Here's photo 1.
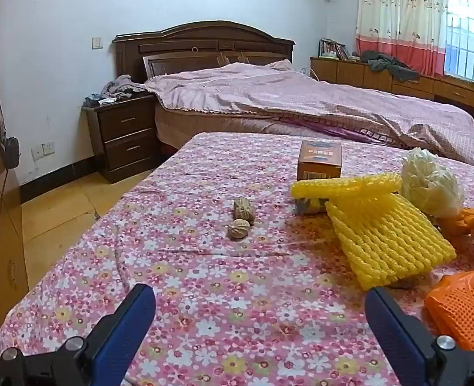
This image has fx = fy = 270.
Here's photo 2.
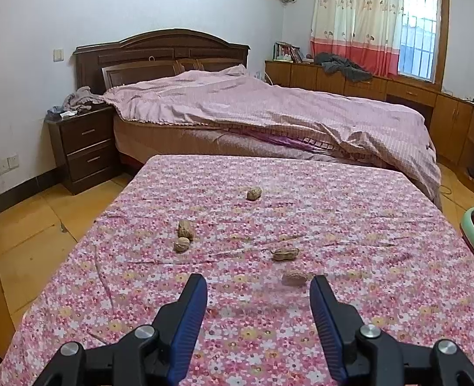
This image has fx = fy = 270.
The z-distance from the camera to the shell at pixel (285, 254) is 285 millimetres.
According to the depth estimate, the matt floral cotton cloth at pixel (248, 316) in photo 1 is 148 millimetres from the camera.
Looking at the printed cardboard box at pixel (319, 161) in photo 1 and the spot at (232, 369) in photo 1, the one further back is the printed cardboard box at pixel (319, 161) in photo 1.
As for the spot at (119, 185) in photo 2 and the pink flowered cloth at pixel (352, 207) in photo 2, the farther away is the spot at (119, 185) in photo 2.
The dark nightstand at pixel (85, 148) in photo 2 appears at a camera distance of 1543 millimetres.
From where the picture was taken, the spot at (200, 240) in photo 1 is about 217 millimetres away.
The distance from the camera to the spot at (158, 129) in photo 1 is 1688 millimetres.
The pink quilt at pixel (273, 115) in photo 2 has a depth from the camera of 1133 millimetres.
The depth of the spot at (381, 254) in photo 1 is 151 millimetres.
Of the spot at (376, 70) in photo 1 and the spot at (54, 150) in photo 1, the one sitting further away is the spot at (376, 70) in photo 1.
